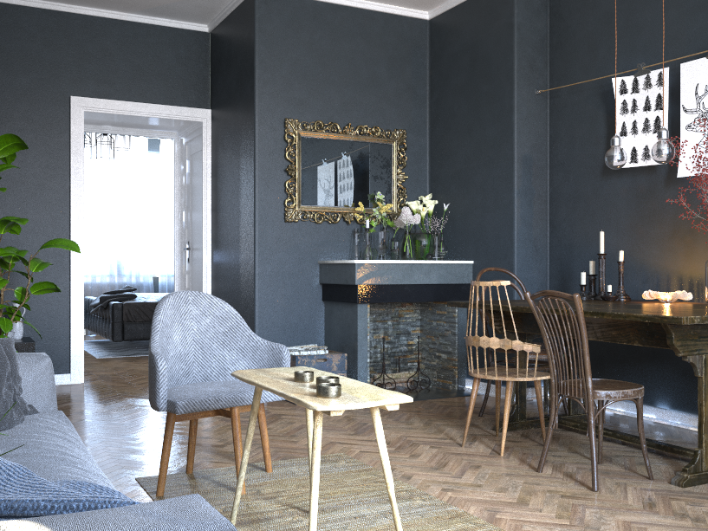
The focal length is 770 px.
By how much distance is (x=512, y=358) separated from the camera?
517 cm

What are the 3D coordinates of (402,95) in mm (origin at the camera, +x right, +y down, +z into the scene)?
(390, -1365, 6183)

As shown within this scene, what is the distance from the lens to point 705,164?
3759 millimetres

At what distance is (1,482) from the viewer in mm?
1459

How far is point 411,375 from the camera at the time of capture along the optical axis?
578 cm

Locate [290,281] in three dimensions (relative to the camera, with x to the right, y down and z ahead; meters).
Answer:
(-0.47, 0.12, 5.73)

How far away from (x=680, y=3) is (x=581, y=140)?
1.05 metres

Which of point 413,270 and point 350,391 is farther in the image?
point 413,270

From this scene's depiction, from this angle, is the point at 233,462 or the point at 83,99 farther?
the point at 83,99

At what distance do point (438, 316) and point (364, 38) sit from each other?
2.25 meters

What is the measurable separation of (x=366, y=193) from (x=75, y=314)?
249 centimetres

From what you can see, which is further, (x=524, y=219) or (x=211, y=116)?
(x=211, y=116)

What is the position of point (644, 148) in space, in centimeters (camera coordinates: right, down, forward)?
(173, -70, 457)

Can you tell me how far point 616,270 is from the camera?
4.88 meters

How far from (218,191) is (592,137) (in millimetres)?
3013

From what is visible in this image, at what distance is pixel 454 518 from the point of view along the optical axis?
9.11ft

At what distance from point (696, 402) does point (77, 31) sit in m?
5.23

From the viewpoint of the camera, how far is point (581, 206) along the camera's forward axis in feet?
16.9

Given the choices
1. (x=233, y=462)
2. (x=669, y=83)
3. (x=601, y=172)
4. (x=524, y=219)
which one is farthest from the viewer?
(x=524, y=219)

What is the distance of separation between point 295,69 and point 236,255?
149 cm

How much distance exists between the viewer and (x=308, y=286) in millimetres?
5800

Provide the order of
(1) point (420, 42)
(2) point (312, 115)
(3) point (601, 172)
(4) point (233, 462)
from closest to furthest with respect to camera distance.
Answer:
(4) point (233, 462) < (3) point (601, 172) < (2) point (312, 115) < (1) point (420, 42)

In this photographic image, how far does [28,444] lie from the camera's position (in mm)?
2150
